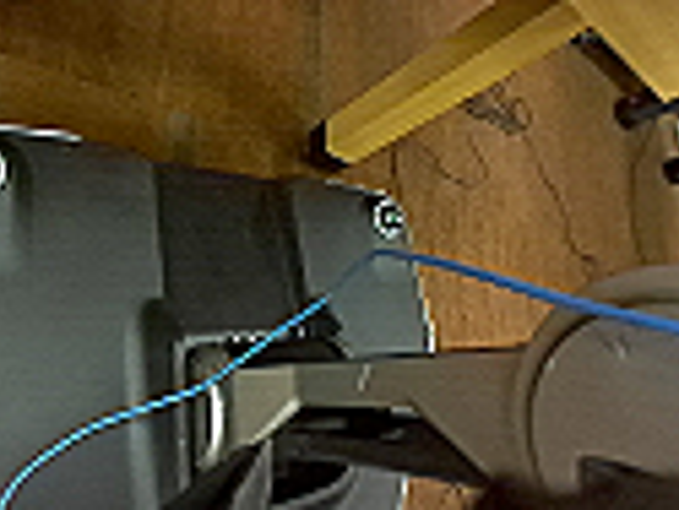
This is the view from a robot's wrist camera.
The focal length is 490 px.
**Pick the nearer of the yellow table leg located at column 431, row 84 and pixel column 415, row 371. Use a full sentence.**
Of the yellow table leg located at column 431, row 84 and pixel column 415, row 371, the one in front from the camera's view is pixel column 415, row 371.

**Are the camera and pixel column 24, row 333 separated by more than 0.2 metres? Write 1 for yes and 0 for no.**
1

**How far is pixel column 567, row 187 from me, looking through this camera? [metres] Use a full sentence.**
Relative to the camera, pixel column 567, row 187 sits at a depth of 1.864 metres.

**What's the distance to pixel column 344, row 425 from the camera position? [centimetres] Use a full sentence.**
The depth of pixel column 344, row 425 is 45.4 centimetres.

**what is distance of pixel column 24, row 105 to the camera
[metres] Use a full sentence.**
Pixel column 24, row 105 appears at a camera distance of 0.748 metres.

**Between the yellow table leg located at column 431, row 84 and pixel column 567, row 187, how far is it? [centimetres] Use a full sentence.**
The Euclidean distance from pixel column 567, row 187 to the yellow table leg located at column 431, row 84 measures 127.2 centimetres.

